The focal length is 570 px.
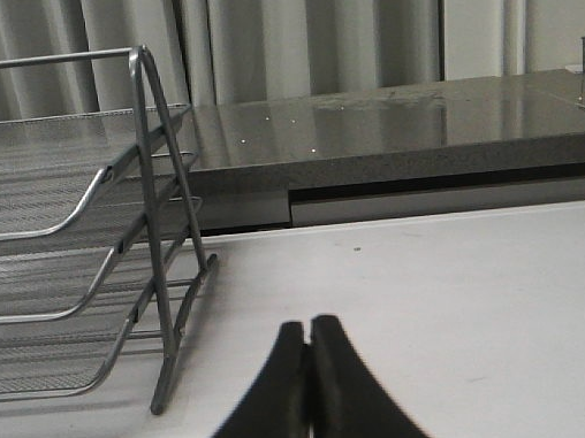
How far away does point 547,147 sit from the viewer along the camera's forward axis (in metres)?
0.718

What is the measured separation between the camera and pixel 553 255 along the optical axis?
0.611 m

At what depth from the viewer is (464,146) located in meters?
0.724

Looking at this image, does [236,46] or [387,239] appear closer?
[387,239]

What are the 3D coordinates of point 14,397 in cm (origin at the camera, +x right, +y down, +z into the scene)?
(-19.6, 12.6, 41.0)

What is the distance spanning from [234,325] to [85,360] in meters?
0.134

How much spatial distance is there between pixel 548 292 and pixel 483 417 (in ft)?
0.642

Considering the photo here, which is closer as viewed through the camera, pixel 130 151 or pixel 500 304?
pixel 130 151

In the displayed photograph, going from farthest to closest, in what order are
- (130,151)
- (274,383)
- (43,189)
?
1. (43,189)
2. (130,151)
3. (274,383)

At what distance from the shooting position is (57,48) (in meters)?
1.486

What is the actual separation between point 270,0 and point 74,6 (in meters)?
0.497

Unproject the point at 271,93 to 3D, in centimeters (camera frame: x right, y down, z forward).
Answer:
(-6.0, -35.5, 159.6)

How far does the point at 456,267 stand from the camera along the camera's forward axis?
611 millimetres

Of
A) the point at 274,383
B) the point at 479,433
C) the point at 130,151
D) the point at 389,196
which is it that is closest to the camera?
the point at 274,383

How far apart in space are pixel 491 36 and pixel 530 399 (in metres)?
1.299

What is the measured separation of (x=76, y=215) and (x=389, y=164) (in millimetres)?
446

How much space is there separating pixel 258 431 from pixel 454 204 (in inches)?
28.25

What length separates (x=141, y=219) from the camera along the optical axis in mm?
465

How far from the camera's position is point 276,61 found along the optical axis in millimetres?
1548

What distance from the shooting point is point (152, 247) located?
475 mm

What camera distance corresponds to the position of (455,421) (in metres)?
0.398

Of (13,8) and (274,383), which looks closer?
(274,383)

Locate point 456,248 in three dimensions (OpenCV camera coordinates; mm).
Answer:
(190, 35, 653)
